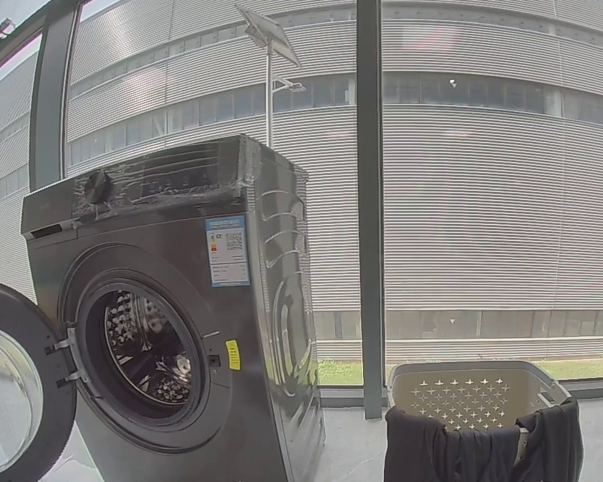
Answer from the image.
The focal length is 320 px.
<question>distance pixel (202, 210) and pixel (139, 325)
A: 42.0 inches
B: 24.8 inches
C: 71.2 inches
D: 14.6 inches</question>
<answer>B</answer>
<question>Depth of pixel (136, 463) from the viewer?
A: 7.7 inches
B: 25.5 inches
C: 4.2 inches
D: 14.0 inches</question>
<answer>B</answer>
<question>Pixel (142, 201) — depth?
A: 21.9 inches
B: 32.7 inches</question>
<answer>A</answer>
